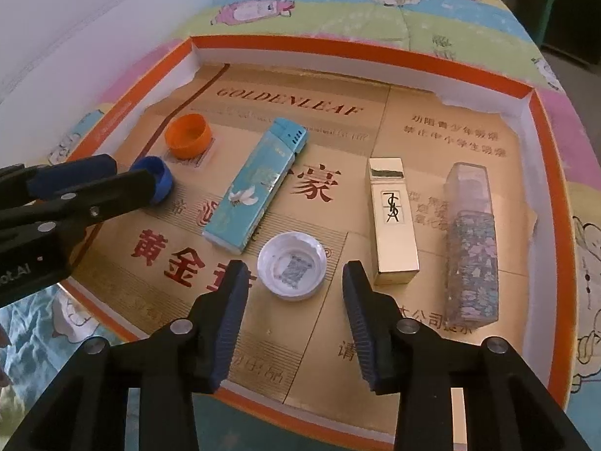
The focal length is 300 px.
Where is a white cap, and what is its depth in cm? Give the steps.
Pixel: (291, 264)
Edge pixels: (264, 245), (320, 283)
Size in pixels = √((320 - 264)² + (283 - 245)²) = 68 px
Physical size ≈ 3.1 cm
Depth = focal length × physical size / size in pixels = 300 × 3.1 / 68 = 13.7 cm
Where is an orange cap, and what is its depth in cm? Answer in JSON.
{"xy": [187, 136], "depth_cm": 18.8}
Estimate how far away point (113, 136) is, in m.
0.20
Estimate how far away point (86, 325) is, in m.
0.13
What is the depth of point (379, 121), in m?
0.19
